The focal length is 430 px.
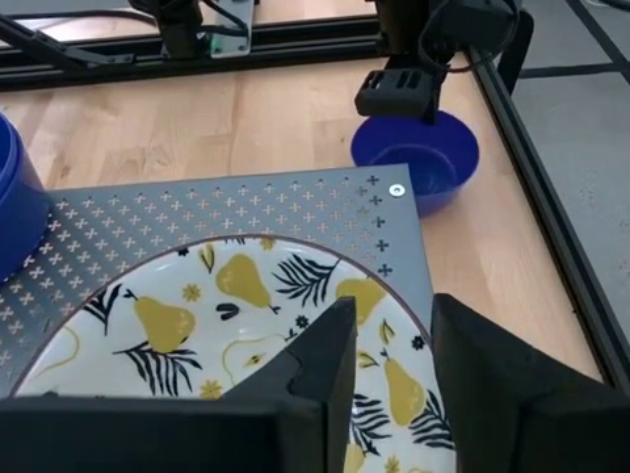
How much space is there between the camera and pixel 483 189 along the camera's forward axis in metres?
0.416

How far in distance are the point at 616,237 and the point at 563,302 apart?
125.4 centimetres

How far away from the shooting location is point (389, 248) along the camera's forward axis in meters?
0.235

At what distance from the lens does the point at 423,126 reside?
1.415 feet

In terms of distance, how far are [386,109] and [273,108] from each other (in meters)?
0.211

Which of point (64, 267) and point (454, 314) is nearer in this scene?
point (454, 314)

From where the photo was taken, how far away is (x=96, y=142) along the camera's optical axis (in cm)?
50.4

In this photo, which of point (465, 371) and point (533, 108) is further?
point (533, 108)

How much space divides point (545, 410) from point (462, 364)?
1.04 inches

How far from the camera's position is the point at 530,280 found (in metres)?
0.358

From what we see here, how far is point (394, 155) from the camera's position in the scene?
0.439 meters

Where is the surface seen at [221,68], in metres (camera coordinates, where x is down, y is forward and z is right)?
(-0.214, 0.557, -0.119)

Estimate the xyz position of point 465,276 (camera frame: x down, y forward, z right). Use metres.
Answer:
(0.036, 0.368, 0.134)

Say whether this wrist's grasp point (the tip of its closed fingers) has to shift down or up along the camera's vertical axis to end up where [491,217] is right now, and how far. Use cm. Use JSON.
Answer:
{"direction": "up", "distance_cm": 3.8}

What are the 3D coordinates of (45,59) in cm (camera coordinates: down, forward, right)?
(-21.8, 55.0, -33.1)

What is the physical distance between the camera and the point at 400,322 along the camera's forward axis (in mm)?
138

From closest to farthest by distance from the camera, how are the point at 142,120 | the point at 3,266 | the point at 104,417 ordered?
the point at 104,417 < the point at 3,266 < the point at 142,120

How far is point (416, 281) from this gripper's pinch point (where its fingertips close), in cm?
11.9

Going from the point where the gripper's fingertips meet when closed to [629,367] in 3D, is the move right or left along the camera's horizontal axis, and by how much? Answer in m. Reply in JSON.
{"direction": "right", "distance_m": 0.208}

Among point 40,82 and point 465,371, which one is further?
point 40,82

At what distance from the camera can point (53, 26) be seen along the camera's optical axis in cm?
64.9

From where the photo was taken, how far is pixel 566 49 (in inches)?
75.66

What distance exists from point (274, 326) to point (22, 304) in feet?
0.530

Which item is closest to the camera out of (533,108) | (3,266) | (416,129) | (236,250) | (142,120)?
(236,250)

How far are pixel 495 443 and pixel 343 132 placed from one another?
441 millimetres

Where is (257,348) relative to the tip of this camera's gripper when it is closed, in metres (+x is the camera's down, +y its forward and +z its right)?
(0.020, 0.044, -0.039)

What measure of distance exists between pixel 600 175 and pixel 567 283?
1.427m
